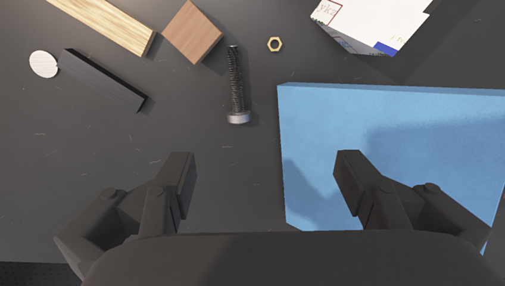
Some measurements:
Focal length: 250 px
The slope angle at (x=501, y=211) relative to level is 0 deg.
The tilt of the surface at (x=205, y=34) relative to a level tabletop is 0 deg.
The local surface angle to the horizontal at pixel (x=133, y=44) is 0 deg.
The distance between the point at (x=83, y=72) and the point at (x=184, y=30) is 0.087 m.
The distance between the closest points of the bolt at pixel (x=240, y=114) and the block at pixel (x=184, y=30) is 0.007 m.
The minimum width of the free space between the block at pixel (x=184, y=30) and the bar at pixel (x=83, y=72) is 0.049 m.
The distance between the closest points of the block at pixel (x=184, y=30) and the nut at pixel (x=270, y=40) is 0.033 m.
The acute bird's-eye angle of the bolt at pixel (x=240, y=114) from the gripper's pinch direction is 86 deg.
